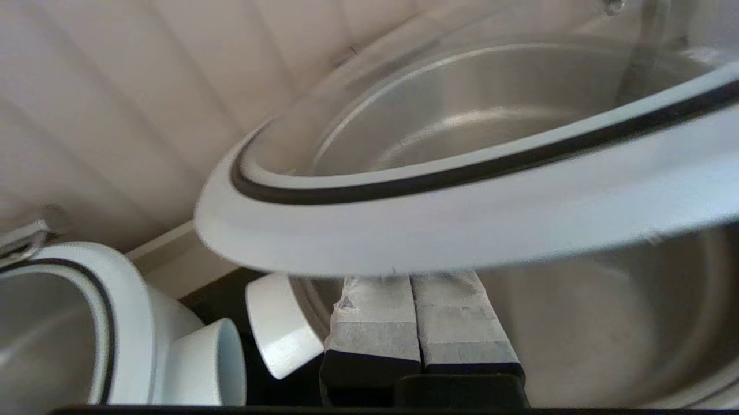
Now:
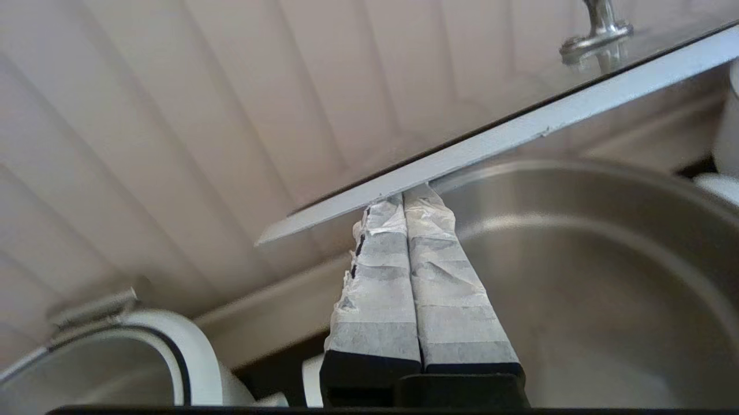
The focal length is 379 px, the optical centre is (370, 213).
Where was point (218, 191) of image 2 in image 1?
[132, 98]
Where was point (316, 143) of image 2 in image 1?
[245, 33]
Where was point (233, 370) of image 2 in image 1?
[182, 299]
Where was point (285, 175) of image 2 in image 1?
[213, 76]
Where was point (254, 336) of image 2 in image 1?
[202, 263]
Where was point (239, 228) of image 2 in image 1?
[167, 144]
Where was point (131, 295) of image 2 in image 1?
[42, 227]
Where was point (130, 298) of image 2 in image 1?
[41, 231]
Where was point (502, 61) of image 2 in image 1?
out of view
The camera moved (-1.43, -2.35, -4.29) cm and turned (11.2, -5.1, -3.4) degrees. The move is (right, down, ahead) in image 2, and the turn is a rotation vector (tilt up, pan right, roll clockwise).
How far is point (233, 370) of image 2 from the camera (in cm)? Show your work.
Match in image 1: (182, 299)
Lens distortion: small
With the camera's turn undone = (182, 299) rotated by (-11.2, 5.1, 3.4) degrees = (205, 365)
Disparity in x = 205 - 233 = -28 px
Pixels from centre = 205 - 370 = -165 px
Depth = (focal length * move right - pixels from centre * move ahead) / disparity = (379 * (-1.43) - (-165) * (-4.29)) / (-28) = (-541.97 - 707.85) / (-28) = -1249.82 / (-28) = 44.6 cm
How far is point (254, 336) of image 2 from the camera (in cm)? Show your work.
Match in image 1: (202, 263)
Lens distortion: small
With the camera's turn undone = (202, 263) rotated by (-11.2, 5.1, 3.4) degrees = (230, 329)
Disparity in x = 230 - 254 = -24 px
Pixels from centre = 230 - 370 = -140 px
Depth = (focal length * move right - pixels from centre * move ahead) / disparity = (379 * (-1.43) - (-140) * (-4.29)) / (-24) = (-541.97 - 600.6) / (-24) = -1142.57 / (-24) = 47.6 cm
